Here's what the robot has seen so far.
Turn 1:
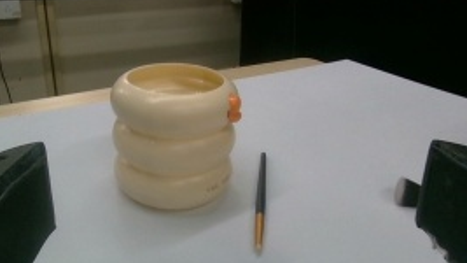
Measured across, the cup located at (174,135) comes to 98 mm.
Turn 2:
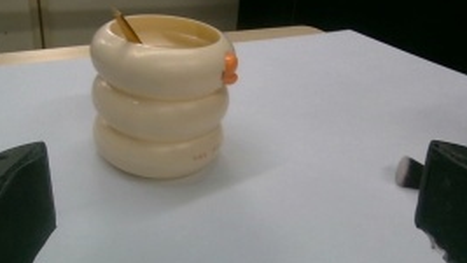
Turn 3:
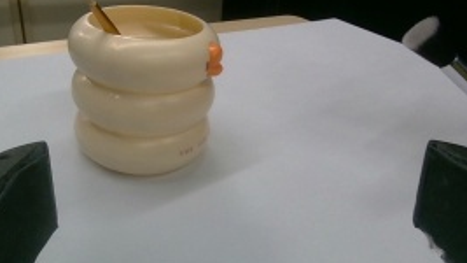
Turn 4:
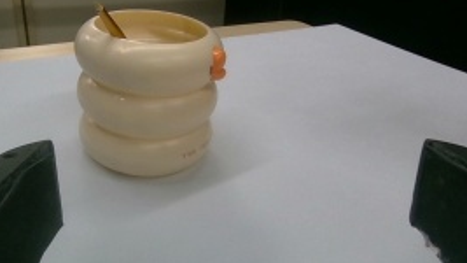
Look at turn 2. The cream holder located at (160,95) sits 242 mm from the camera.
